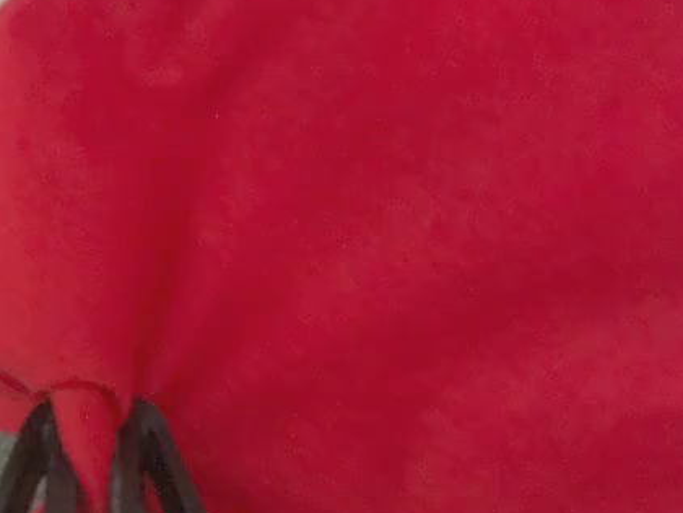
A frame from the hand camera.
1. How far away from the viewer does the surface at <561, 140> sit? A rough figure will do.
Roughly 134mm from the viewpoint.
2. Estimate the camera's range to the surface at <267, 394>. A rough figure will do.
Close to 116mm.
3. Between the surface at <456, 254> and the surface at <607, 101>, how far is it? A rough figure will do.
Roughly 34mm.
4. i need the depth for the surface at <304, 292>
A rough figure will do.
Roughly 120mm.
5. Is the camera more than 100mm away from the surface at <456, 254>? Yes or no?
yes
